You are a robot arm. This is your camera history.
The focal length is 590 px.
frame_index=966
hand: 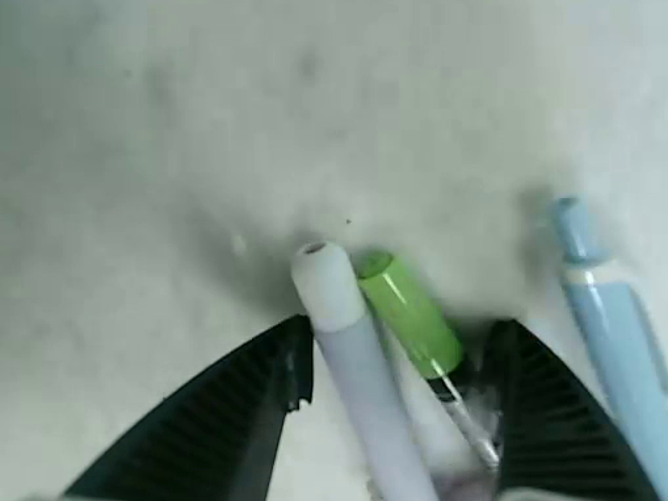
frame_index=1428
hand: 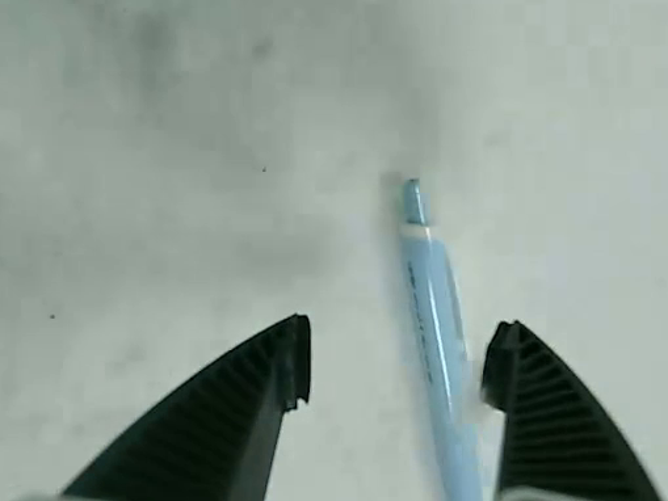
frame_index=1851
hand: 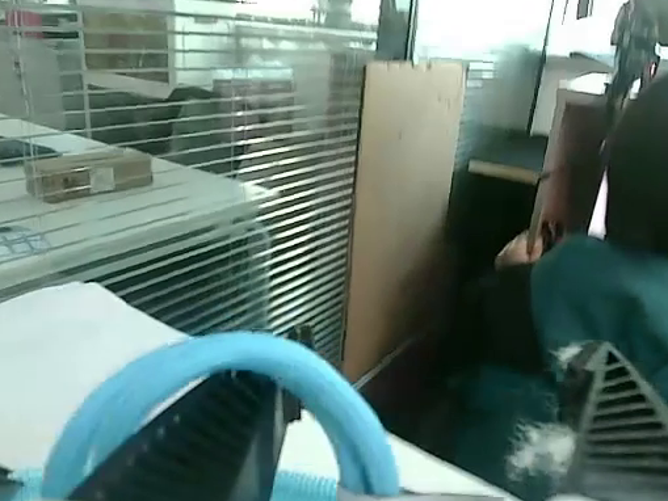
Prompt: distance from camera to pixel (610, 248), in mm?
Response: 737 millimeters

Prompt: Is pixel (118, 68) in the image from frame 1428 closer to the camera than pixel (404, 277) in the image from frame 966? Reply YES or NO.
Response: NO

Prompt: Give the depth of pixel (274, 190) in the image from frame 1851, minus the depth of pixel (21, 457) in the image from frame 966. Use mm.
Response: 869 millimeters

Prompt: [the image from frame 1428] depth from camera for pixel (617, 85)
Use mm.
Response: 163 millimeters

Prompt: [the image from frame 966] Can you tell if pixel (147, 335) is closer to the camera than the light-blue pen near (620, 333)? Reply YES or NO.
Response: NO

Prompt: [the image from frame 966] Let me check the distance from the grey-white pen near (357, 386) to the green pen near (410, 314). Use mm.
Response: 20 millimeters

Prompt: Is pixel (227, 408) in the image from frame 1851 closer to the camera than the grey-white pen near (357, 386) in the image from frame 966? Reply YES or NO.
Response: YES

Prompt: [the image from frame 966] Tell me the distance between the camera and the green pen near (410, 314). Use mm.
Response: 120 millimeters

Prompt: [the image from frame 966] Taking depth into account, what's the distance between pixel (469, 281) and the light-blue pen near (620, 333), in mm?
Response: 30 millimeters

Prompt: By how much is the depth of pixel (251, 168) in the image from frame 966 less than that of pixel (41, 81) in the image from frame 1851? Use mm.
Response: 585 millimeters

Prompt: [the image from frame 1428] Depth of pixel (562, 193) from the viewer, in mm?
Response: 170 millimeters

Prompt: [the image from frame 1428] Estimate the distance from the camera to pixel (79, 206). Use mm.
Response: 146 millimeters

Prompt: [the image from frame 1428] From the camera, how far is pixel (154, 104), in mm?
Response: 143 millimeters

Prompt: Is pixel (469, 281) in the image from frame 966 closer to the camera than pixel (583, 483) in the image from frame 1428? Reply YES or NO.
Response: NO

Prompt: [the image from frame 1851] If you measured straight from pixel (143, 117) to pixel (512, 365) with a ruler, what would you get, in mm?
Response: 597 millimeters

